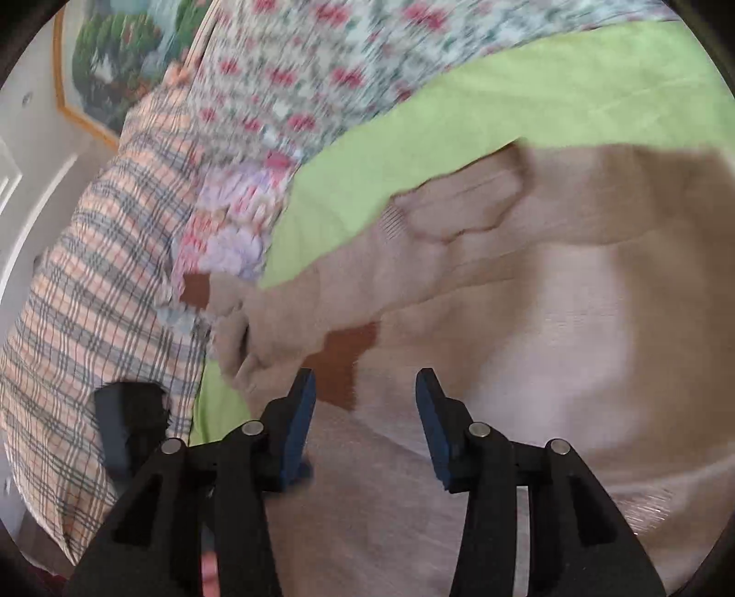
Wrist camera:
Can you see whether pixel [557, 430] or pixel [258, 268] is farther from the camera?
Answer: pixel [258, 268]
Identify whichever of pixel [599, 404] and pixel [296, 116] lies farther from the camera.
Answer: pixel [296, 116]
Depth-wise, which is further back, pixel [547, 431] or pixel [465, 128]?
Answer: pixel [465, 128]
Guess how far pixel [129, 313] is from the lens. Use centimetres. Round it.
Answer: 43
